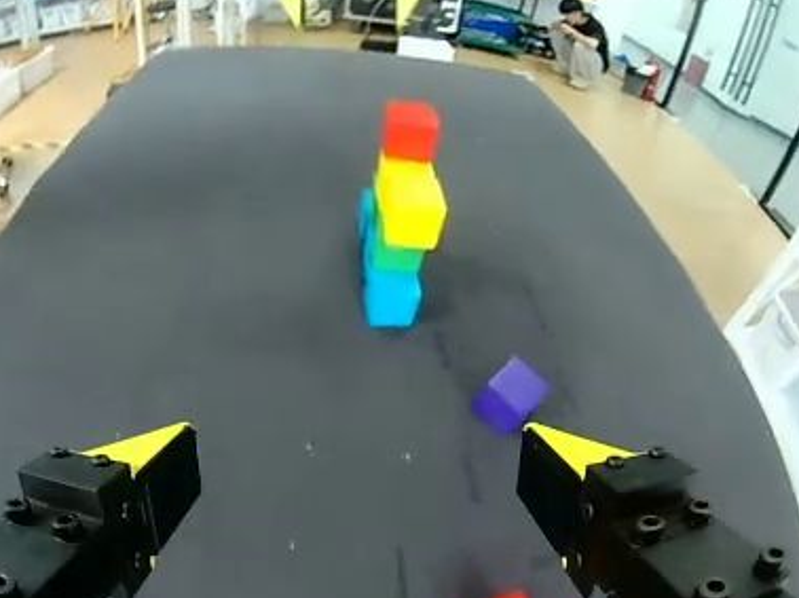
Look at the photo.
Could you tell me the width of the small matte blue cube located at (x=392, y=290)?
~3.6 cm
Need depth of the small matte blue cube located at (x=392, y=290) from the camera.
~27.9 cm
Measure the width of the red cube located at (x=411, y=121) from the image.
~3.2 cm
How far off is the purple cube located at (x=514, y=389) from whoever took this picture?
~23.6 cm
How far away does the red cube located at (x=411, y=121) sit from the point where this was shot?
~26.2 cm
Camera distance of the yellow cube located at (x=411, y=199)?
~24.8 cm
